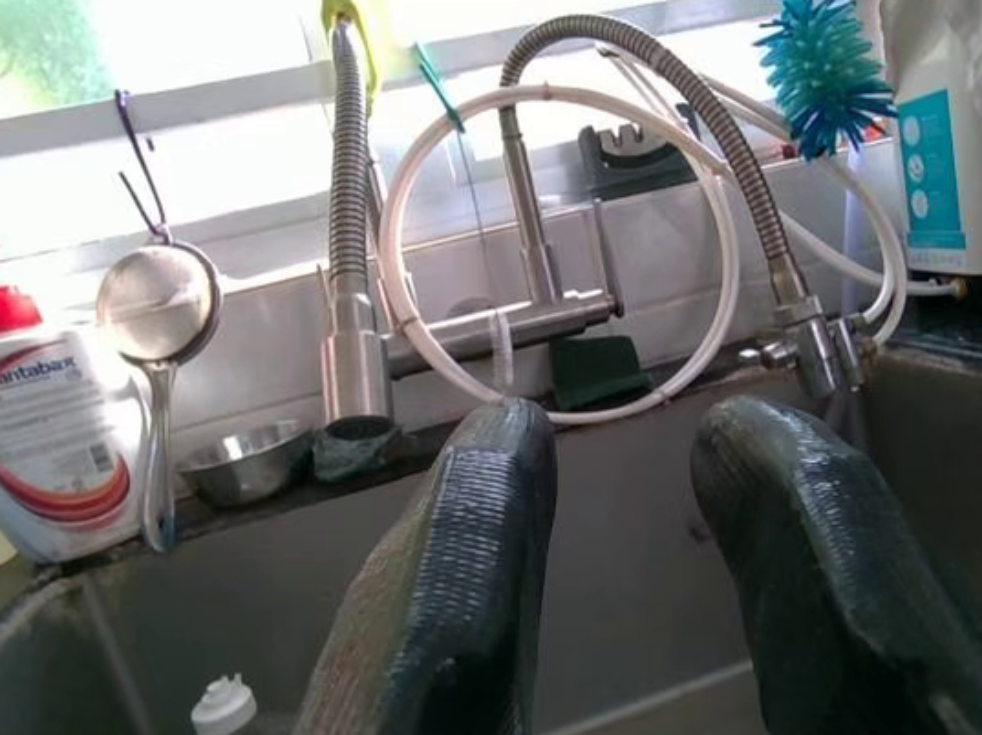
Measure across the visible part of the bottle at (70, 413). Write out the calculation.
True size: about 13.5 cm
Edge pixels: (70, 326), (70, 558)
Size in pixels = 558 - 326 = 232 px
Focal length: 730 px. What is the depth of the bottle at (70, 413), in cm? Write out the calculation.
Depth = focal length * true size / size in pixels = 730 * 13.5 / 232 = 42.5 cm
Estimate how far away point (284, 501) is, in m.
0.456
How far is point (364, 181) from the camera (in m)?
0.299
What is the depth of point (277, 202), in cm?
56.7
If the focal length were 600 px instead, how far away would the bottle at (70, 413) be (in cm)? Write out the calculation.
Depth = focal length * true size / size in pixels = 600 * 13.5 / 232 = 34.9 cm
